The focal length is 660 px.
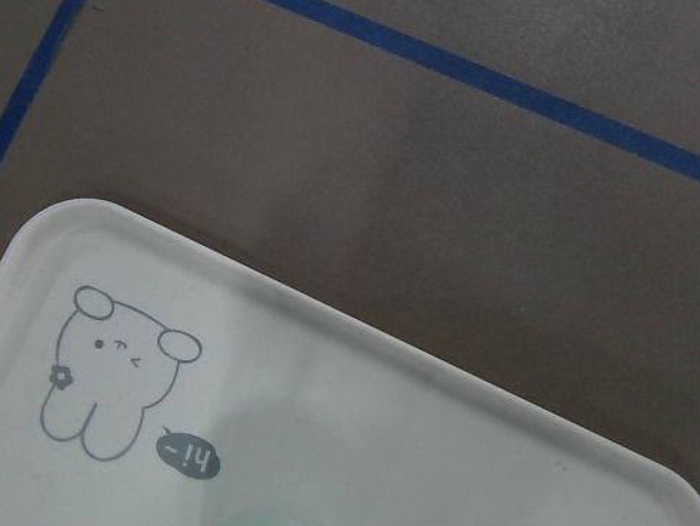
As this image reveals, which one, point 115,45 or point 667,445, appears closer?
point 667,445

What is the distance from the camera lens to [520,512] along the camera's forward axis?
0.27 meters

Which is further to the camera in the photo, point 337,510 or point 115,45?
point 115,45

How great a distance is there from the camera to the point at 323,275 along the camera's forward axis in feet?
0.93

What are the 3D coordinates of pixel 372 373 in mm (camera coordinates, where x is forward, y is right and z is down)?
(279, 9, 47)

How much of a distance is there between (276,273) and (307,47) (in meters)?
0.10

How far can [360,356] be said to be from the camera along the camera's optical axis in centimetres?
28.0

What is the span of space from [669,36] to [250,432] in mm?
250

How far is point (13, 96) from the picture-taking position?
299 mm

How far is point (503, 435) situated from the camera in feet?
0.90

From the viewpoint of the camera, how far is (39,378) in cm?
28.4

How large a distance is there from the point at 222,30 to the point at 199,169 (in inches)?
2.51

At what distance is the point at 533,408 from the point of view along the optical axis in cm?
27.6

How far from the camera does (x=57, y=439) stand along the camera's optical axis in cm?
28.2

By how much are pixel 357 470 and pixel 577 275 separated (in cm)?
12.5

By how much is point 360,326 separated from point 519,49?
140 mm

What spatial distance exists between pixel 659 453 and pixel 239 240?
7.81 inches

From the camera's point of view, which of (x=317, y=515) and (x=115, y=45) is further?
(x=115, y=45)

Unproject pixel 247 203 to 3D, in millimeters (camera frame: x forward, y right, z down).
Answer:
(289, -45, -26)

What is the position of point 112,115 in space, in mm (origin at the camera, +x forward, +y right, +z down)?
(295, -107, -66)

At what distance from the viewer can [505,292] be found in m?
0.28
